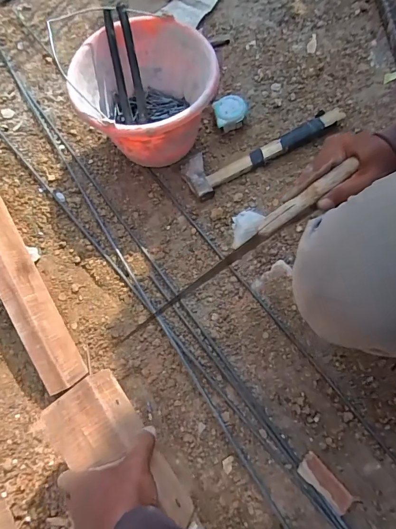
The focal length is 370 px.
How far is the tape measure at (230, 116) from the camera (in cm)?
73.6
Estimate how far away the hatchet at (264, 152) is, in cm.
71.4
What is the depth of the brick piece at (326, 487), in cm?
53.5
